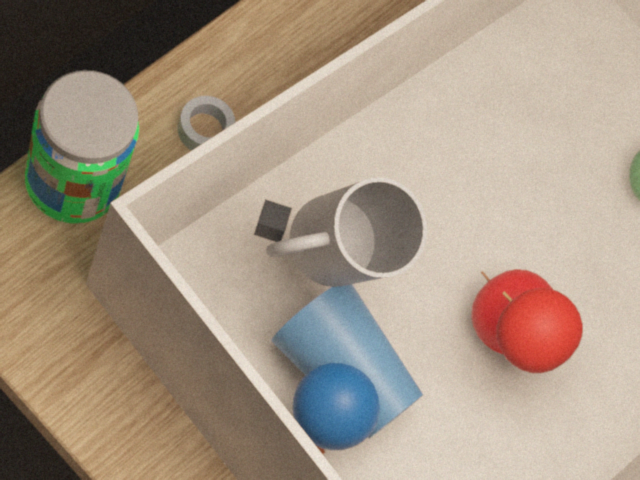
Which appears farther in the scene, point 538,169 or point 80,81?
point 538,169

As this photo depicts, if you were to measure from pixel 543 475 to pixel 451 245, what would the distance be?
21.3 centimetres

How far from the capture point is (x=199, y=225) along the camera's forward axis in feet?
4.205

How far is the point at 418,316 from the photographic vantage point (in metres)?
1.301

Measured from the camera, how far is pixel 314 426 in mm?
1139

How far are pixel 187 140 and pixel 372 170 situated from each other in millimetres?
166

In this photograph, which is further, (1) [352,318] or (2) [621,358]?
(2) [621,358]

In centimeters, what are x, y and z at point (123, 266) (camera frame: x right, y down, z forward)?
(-14.7, 2.0, 114.3)

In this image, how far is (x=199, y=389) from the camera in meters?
1.162

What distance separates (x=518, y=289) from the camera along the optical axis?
1252 mm

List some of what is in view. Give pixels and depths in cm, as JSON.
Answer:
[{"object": "mug", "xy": [365, 232], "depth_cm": 121.5}, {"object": "block", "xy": [272, 221], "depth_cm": 114.6}]

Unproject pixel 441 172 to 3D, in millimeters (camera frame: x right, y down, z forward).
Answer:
(108, -60, 1358)

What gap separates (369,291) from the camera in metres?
1.298

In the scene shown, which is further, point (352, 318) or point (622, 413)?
point (622, 413)

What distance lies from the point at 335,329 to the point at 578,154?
0.340m

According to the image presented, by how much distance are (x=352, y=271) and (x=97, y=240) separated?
0.250 metres

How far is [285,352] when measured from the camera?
1.220 m

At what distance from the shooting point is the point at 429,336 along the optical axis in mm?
1296
